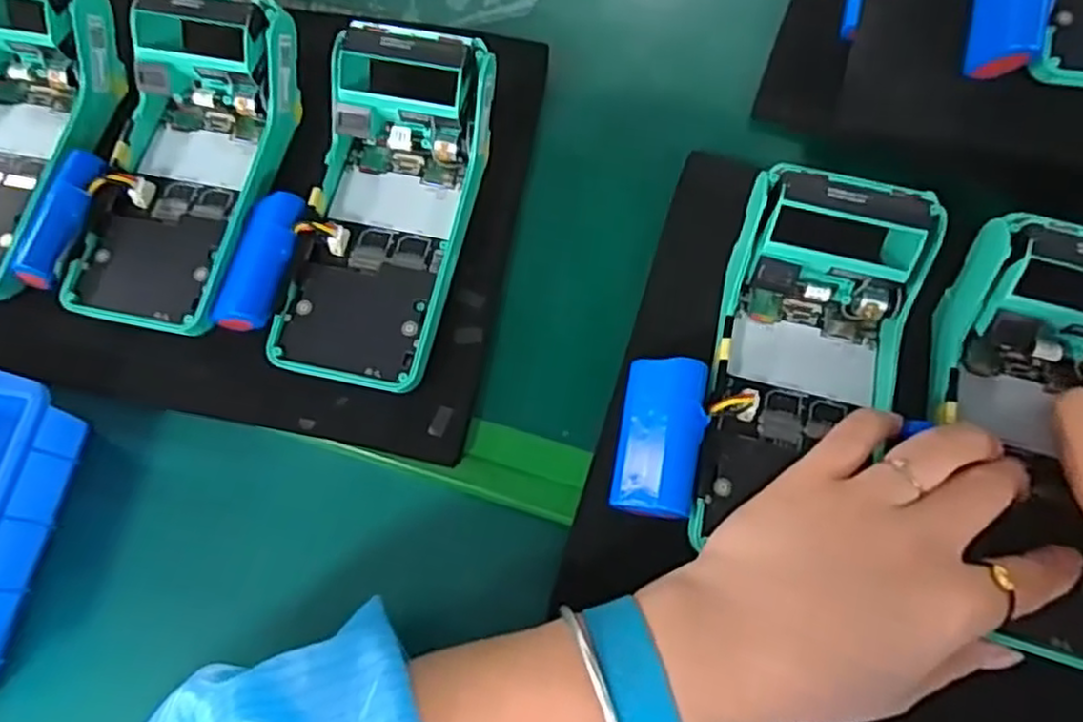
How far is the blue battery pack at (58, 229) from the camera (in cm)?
34.9
